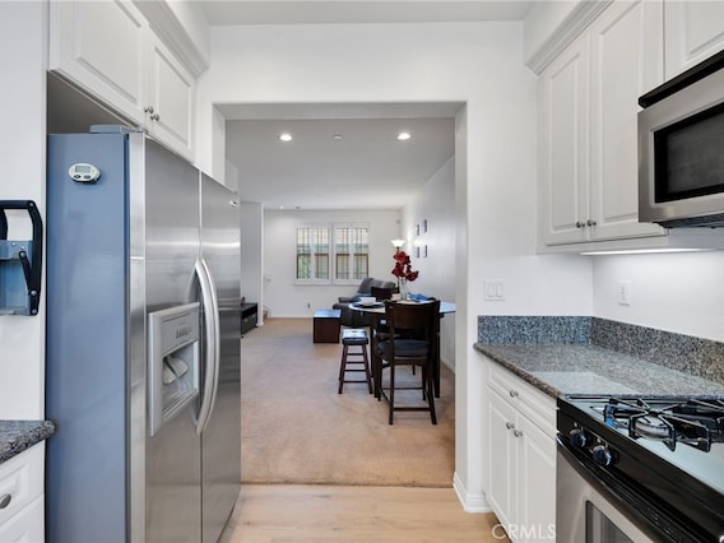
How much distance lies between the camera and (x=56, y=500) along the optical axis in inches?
40.8

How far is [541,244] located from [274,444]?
2.28 metres

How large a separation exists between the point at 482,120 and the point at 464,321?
1125 millimetres

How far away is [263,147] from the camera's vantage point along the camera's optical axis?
422 cm

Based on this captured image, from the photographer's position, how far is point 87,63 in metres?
1.16

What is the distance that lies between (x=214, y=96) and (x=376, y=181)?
422 centimetres

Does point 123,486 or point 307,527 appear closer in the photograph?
point 123,486

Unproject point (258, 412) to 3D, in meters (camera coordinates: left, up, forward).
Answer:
(0.95, -1.28, 3.35)

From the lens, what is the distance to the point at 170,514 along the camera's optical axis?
1.21 meters

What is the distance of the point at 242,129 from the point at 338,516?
3.36 meters

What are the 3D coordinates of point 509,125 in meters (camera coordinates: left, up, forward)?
(-0.81, 0.80, 2.09)

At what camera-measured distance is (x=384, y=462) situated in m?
2.57

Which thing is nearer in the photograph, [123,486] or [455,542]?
[123,486]

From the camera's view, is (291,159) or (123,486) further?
(291,159)

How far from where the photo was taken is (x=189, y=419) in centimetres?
132

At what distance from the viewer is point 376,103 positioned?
6.86 ft

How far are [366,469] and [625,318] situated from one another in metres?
1.76

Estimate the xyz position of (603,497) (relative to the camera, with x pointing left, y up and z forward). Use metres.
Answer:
(-0.66, -0.62, 1.05)

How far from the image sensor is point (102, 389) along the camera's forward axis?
1.04m

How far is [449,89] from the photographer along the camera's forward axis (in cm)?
209

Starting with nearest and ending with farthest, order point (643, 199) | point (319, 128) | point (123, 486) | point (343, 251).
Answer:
1. point (123, 486)
2. point (643, 199)
3. point (319, 128)
4. point (343, 251)

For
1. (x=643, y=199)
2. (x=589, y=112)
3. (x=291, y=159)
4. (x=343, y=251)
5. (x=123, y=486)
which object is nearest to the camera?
(x=123, y=486)

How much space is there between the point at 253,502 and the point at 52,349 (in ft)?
5.10
